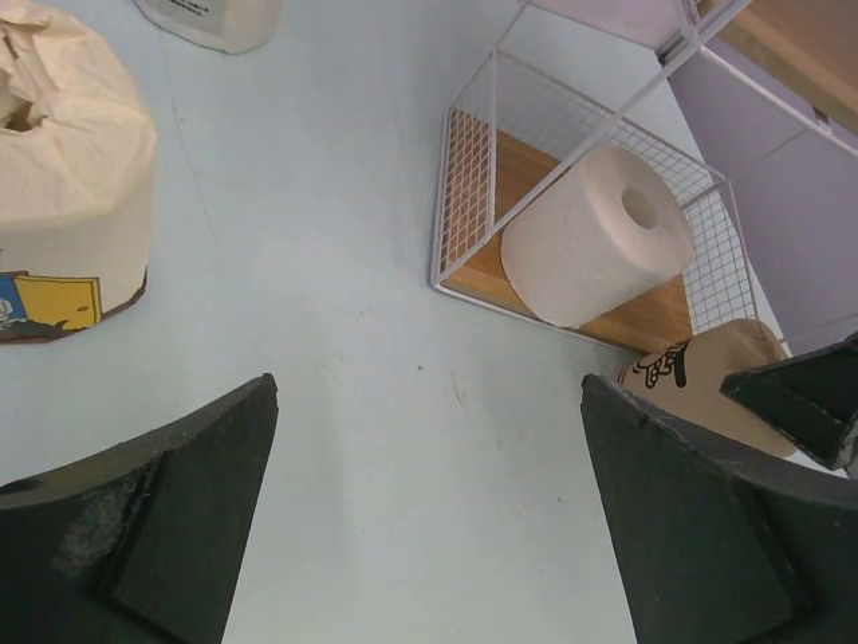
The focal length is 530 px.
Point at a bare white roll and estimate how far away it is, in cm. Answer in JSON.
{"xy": [606, 235], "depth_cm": 35.3}
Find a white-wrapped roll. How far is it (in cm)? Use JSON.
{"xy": [78, 137], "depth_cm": 20.3}
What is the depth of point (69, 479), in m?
0.079
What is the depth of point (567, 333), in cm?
46.2
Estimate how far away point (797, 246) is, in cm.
70.6
